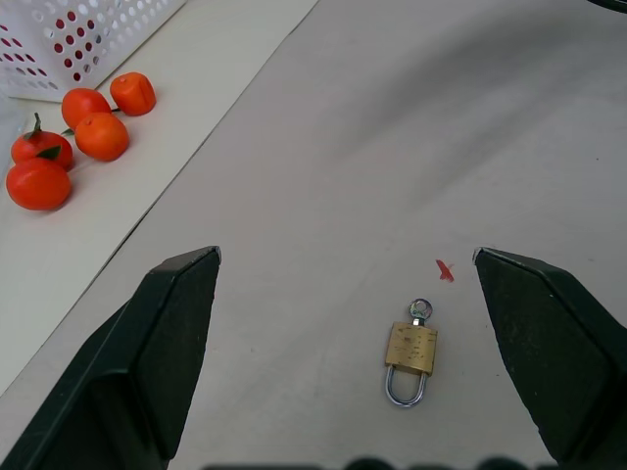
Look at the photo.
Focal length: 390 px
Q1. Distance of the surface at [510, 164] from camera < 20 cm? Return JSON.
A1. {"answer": false}

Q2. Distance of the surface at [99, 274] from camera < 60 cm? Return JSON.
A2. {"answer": true}

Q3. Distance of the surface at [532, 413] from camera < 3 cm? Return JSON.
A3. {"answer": false}

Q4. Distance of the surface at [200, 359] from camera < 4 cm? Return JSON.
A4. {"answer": false}

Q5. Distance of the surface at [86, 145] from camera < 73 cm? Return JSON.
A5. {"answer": true}

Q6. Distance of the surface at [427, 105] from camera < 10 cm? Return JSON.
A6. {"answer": false}

